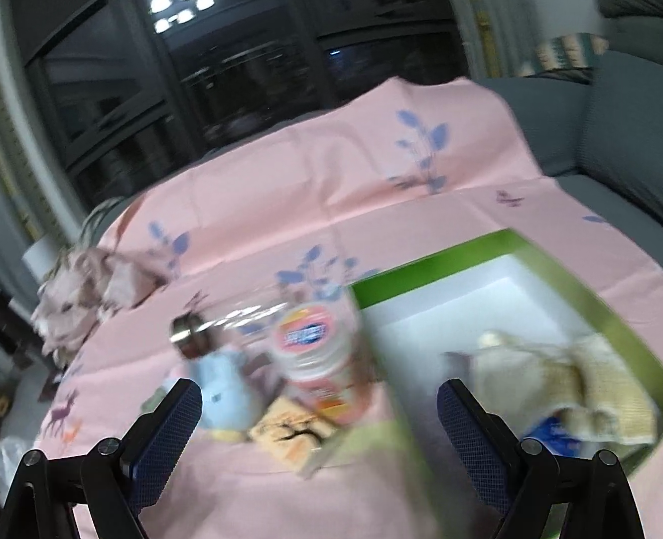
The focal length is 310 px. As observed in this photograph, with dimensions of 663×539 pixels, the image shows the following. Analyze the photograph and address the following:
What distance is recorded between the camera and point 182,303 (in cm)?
53.4

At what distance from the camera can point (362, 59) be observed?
42.04 inches

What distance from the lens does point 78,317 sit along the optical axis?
52.7 centimetres

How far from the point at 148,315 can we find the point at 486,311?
23.15 inches

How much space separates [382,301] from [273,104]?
114.5cm

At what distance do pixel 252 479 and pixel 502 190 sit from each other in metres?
0.62

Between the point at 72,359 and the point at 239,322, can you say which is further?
the point at 72,359

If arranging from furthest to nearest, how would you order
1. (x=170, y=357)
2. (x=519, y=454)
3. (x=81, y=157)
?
(x=81, y=157) > (x=170, y=357) > (x=519, y=454)

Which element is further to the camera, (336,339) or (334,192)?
(334,192)

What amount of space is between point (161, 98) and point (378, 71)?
0.89 metres

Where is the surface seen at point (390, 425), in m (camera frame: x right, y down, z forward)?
(0.053, 0.137, 0.246)

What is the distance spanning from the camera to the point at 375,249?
482 mm

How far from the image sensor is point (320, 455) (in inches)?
8.96

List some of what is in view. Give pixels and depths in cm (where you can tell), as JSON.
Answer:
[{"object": "green-rimmed box", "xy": [609, 330]}, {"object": "pink-labelled tub", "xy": [318, 358], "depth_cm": 20.9}]

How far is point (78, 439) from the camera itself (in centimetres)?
31.0

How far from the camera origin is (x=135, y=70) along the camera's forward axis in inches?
35.02

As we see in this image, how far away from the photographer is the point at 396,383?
280mm

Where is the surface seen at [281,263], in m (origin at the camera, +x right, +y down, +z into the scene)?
(-0.088, -0.010, 0.539)
